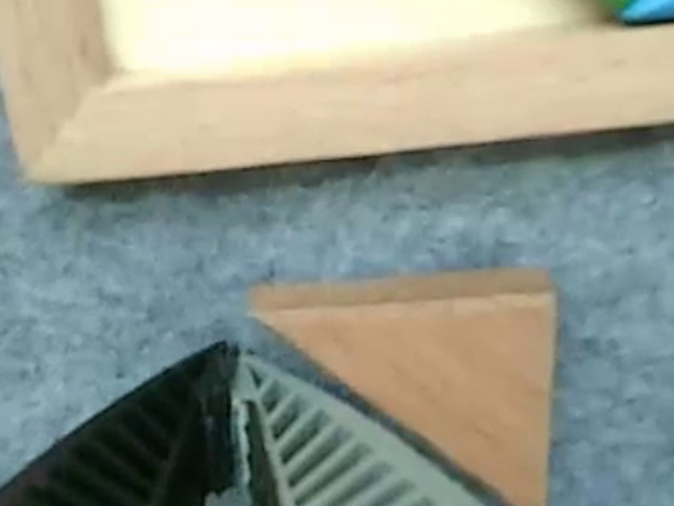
Operator: Let me know the depth of the small tan triangle located at x=439, y=361. I need it in m.
Robot: 0.109 meters
Operator: How far back from the lens is pixel x=605, y=412? I need it in m.
Robot: 0.122 meters
Operator: Depth-wise, which is further back, pixel x=41, y=107 or pixel x=107, y=398?
Robot: pixel x=107, y=398
Operator: Could you check if pixel x=285, y=134 is closer to the camera than 0.2 meters? True or false?
Robot: true
Operator: depth from camera for pixel x=103, y=111
I need it in m.
Robot: 0.096 meters
Operator: Tell me how far into the scene pixel x=410, y=416 sits, measured from the camera. I need it in m.
Robot: 0.113 meters
Operator: distance from camera to pixel x=490, y=492? I need it in m.
Robot: 0.125 meters
Operator: In the actual world, pixel x=410, y=416 is how far from the small tan triangle located at x=439, y=361? I need it in m.
Robot: 0.009 meters
